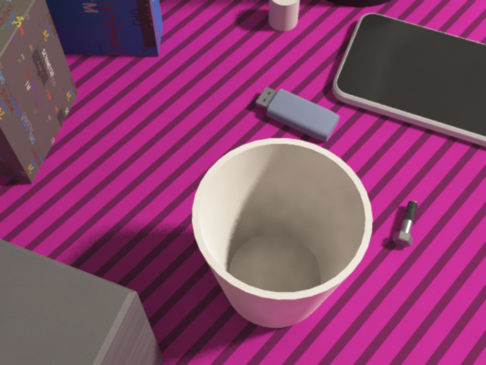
Now determine: the cap @ (x=283, y=14) or point (x=210, y=186), which is farther from the camera? Return JSON.
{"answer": "cap @ (x=283, y=14)"}
Guess how far the bolt @ (x=406, y=226) is from the lens. (in inches) Return JSON.
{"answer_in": 14.3}
Depth check: is point (x=314, y=151) in front of the plug @ (x=298, y=113) from the camera's point of view? Return JSON.
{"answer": true}
Estimate the distance that separates the cup @ (x=281, y=227) and the cap @ (x=283, y=14). (in inches) Return JSON.
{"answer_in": 6.0}
Depth estimate for the cup @ (x=281, y=227), please. (in inches) Return JSON.
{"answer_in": 14.2}
Is point (x=362, y=96) at less than 9 inches from the camera? Return JSON.
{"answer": false}
Tell me the distance from the camera to point (x=104, y=11). (in inches) Return JSON.
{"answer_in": 15.7}
Depth reading at point (x=456, y=69)? (in inches) Return JSON.
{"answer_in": 16.5}
